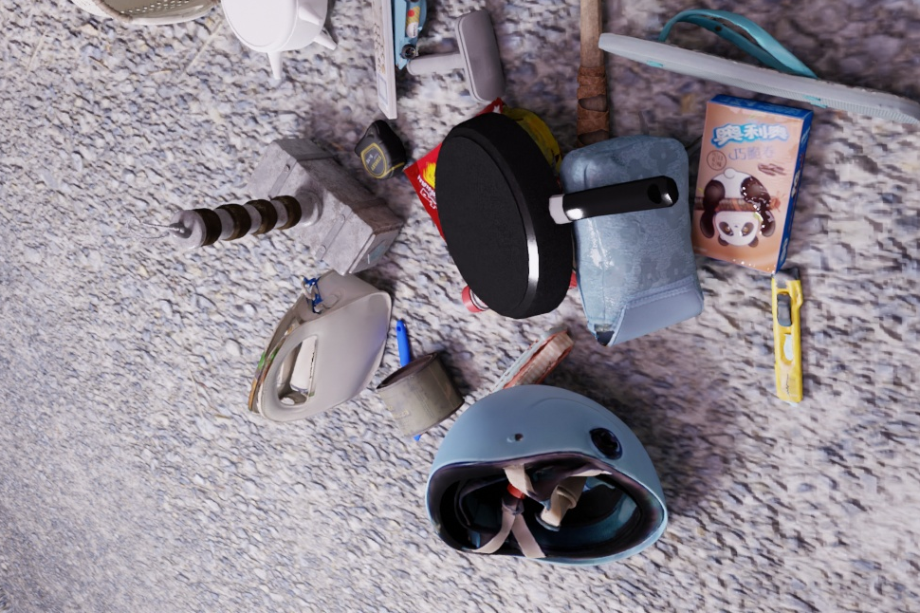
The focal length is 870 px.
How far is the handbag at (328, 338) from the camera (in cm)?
110.4
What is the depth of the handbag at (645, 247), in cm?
81.4
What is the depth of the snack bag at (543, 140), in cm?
95.4
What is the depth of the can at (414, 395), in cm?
110.6
